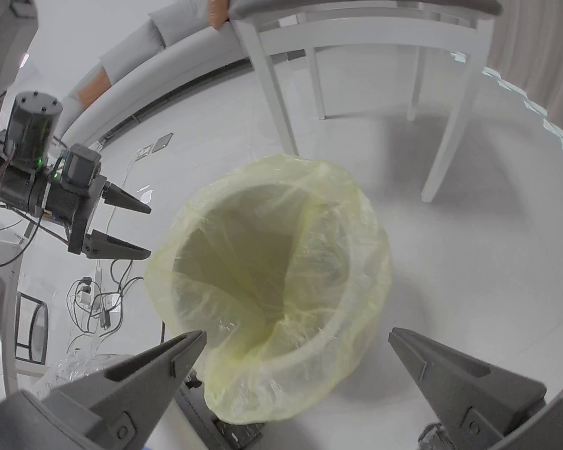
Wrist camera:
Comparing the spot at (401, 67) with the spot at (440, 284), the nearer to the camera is the spot at (440, 284).
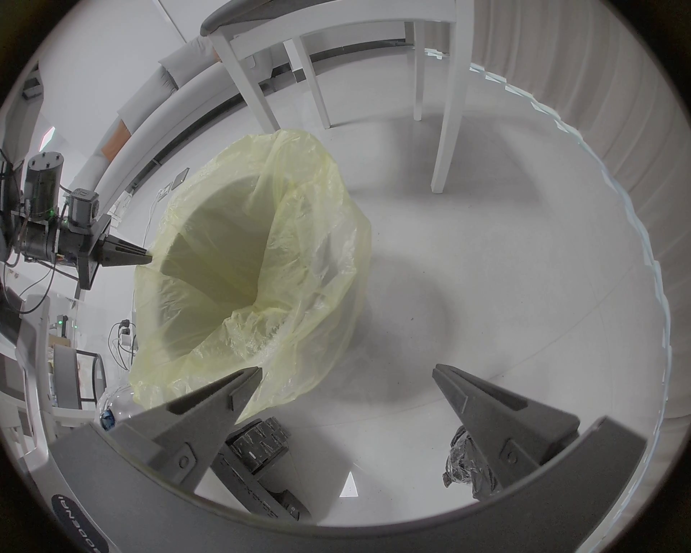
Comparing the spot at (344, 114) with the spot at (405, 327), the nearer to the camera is the spot at (405, 327).
